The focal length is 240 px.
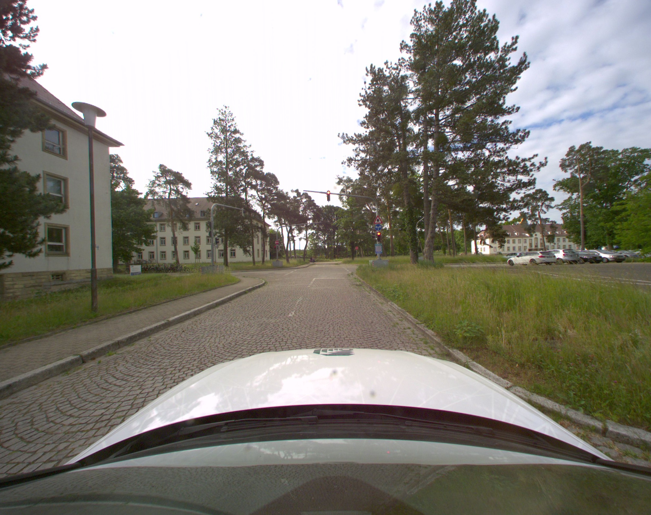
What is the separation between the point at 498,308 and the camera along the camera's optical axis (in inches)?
224

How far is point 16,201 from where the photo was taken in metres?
6.95

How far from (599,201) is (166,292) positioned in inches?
3619

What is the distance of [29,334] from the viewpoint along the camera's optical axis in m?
4.83

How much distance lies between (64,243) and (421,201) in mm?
29622

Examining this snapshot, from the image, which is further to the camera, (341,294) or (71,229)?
(71,229)

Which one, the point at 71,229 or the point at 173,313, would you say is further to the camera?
the point at 71,229

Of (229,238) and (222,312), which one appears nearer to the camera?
(222,312)

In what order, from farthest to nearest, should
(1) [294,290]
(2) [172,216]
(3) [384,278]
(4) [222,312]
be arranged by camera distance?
(2) [172,216] > (3) [384,278] > (1) [294,290] > (4) [222,312]

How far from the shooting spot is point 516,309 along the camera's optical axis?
5.24 meters

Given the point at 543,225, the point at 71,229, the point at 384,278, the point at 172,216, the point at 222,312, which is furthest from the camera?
the point at 543,225

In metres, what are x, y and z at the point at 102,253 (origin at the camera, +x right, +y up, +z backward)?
(-19.11, 0.18, -20.47)

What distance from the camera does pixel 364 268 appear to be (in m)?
18.1

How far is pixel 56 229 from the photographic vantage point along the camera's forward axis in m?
19.8

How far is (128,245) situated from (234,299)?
33018 mm

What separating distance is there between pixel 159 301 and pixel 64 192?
57.7ft

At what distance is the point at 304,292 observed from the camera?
10448 mm

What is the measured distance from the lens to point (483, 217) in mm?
23358

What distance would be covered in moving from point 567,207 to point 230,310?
324ft

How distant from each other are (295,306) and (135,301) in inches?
213

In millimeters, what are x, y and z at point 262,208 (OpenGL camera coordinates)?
(-10786, 7430, -38708)

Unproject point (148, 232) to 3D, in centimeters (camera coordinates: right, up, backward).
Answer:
(-2540, 316, -3401)

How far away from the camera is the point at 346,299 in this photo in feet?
29.3
